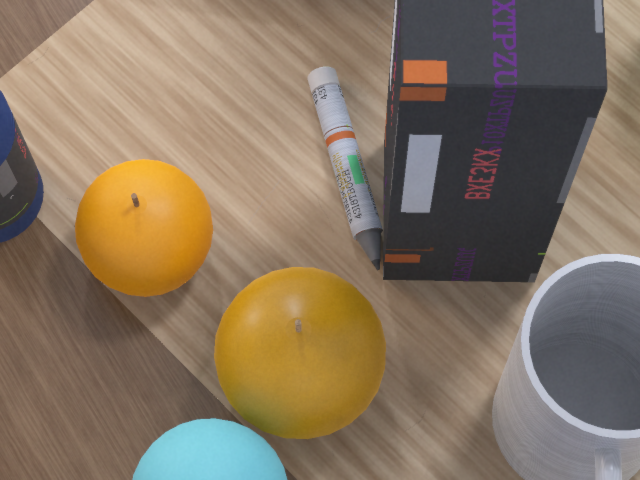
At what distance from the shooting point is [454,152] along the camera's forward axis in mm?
575

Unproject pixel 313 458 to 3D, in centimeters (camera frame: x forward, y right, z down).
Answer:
(68.5, -0.3, 9.7)

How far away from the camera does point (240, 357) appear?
0.640 m

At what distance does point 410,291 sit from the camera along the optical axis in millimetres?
712

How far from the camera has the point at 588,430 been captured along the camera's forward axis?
0.572 meters

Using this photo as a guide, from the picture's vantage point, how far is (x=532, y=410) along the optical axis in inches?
23.54

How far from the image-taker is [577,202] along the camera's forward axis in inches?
28.61

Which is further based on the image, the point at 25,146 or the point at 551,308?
the point at 25,146

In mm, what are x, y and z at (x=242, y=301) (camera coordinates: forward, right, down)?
(651, -33, 26)

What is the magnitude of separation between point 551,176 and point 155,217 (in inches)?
6.92

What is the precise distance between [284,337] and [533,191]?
0.386ft

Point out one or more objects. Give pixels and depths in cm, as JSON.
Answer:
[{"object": "box", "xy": [485, 132], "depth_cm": 55.8}]

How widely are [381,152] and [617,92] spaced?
11.8 cm

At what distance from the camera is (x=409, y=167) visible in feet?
1.934

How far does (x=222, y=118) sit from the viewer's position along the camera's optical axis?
29.27 inches

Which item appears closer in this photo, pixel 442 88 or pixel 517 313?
pixel 442 88

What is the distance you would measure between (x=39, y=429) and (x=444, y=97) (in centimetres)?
26.8

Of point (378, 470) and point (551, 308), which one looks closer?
point (551, 308)
